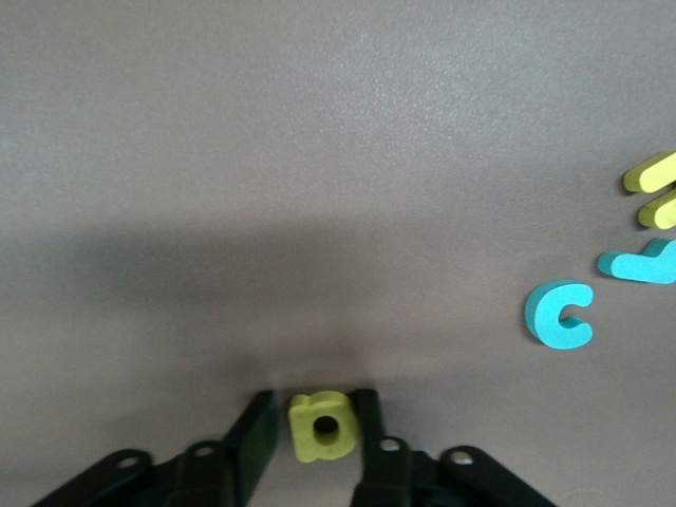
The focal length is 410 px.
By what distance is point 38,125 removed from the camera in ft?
0.428

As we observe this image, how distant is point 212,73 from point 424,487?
0.446 ft

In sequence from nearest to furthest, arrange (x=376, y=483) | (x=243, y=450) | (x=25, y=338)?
(x=376, y=483), (x=243, y=450), (x=25, y=338)

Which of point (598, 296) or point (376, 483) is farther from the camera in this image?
point (598, 296)

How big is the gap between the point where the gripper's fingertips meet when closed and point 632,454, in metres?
0.130

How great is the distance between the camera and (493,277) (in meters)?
0.148

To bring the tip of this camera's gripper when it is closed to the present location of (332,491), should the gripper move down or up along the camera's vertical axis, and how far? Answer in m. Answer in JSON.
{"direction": "down", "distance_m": 0.031}

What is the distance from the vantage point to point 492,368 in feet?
0.507

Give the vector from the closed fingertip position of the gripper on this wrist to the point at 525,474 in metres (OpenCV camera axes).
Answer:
(0.085, 0.026, 0.000)

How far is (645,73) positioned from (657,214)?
4.8 cm

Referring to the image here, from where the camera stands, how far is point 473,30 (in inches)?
5.16

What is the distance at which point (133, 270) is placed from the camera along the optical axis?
0.141m

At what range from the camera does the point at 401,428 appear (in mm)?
158

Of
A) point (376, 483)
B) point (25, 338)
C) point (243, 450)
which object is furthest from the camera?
point (25, 338)

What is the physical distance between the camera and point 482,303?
0.149m

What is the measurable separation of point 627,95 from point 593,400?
11.3 centimetres

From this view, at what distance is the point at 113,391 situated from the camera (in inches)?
5.88

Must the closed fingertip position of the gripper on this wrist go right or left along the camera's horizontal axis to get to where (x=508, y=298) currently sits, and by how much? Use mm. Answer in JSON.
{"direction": "right", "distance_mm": 72}

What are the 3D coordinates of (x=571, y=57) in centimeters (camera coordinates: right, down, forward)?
(7.6, -6.6, 13.4)

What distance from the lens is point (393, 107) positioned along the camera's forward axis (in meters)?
0.134

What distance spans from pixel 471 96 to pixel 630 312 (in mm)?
100

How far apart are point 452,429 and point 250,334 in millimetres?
86

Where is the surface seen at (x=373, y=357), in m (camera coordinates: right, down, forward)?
(0.012, 0.037, 0.151)

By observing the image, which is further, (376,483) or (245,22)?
(245,22)

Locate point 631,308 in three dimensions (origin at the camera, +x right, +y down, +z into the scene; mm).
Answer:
(109, 19, 153)

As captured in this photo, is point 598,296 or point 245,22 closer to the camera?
point 245,22
